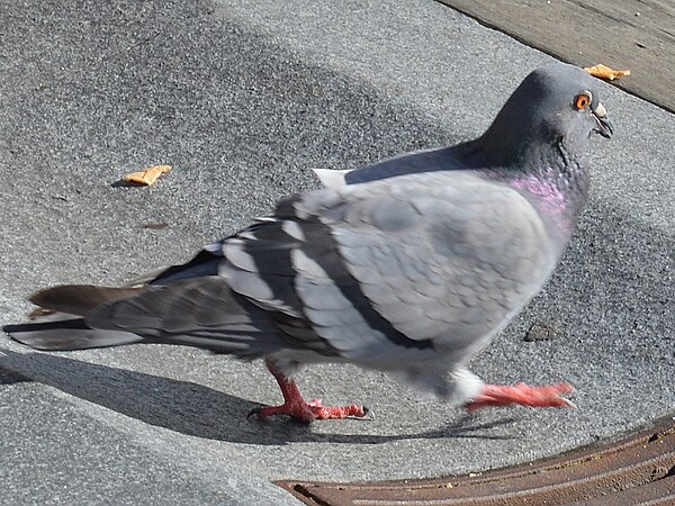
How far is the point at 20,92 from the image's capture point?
16.7 feet

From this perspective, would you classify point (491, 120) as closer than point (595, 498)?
No

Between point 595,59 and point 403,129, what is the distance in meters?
1.04

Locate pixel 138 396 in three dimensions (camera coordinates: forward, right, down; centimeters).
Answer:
(347, -52, 37)

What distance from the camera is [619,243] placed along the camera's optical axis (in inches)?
167

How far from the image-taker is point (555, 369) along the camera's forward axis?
3.89 meters

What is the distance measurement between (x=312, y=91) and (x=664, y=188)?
133 cm

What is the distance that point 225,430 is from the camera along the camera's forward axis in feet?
11.3

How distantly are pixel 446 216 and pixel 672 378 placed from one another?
1.01 m

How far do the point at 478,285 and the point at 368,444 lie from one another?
1.89 feet

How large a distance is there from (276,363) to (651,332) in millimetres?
1202

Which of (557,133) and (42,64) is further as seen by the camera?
(42,64)

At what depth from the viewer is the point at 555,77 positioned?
3.38 metres

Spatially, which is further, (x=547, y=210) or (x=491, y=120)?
(x=491, y=120)

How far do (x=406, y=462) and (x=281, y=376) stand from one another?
397mm

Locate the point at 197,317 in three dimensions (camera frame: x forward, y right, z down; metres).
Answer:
(3.22, -0.34, 0.16)

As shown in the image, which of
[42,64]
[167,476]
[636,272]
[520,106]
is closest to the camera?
[167,476]

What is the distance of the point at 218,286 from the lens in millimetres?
3241

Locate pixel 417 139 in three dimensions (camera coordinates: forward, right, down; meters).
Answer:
(4.69, 0.28, -0.40)

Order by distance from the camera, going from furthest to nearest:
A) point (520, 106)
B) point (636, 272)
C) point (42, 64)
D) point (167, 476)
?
point (42, 64)
point (636, 272)
point (520, 106)
point (167, 476)

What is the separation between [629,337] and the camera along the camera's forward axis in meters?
3.96

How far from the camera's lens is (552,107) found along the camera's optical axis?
3361 millimetres

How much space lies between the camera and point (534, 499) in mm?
3383
